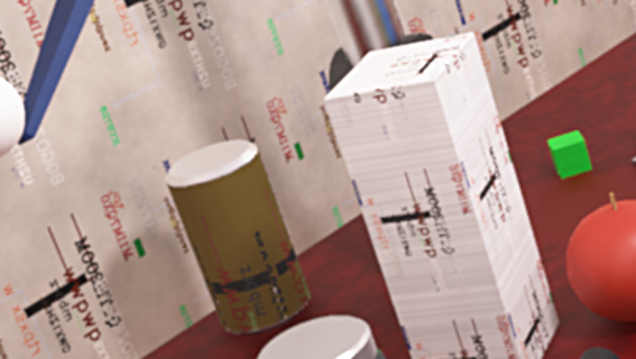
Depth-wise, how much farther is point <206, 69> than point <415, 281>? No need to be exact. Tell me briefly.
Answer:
It's 32 cm farther away.
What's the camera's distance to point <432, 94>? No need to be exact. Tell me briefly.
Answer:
Around 80 cm.
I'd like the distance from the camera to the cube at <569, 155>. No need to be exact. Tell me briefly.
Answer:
That's 112 cm.
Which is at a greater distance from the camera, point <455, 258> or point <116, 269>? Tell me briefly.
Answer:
Point <116, 269>.
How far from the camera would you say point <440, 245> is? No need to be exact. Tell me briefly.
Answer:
The camera is 84 cm from point <440, 245>.
